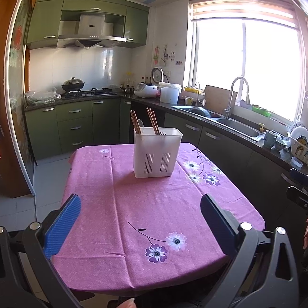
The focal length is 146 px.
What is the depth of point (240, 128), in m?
1.043
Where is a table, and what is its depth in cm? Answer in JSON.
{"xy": [146, 208], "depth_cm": 37.4}
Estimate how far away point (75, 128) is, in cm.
172.6
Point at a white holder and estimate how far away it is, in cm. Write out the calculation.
Pixel: (156, 153)
Edge pixels: (134, 152), (177, 153)
Span in pixels = √((177 - 134)² + (153 - 152)²) = 43 px
Physical span ≈ 13.9 cm
Distance from the camera = focal length · physical span / span in pixels = 146 · 13.9 / 43 = 47.2 cm
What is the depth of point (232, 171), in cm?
82.8
